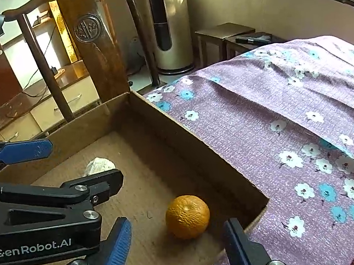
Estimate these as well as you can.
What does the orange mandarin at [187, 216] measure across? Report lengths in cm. Roughly 3.4 cm.
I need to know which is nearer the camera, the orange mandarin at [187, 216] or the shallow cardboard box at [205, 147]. The orange mandarin.
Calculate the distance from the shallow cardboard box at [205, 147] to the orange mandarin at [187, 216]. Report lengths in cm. Roughly 6.1 cm in a straight line.
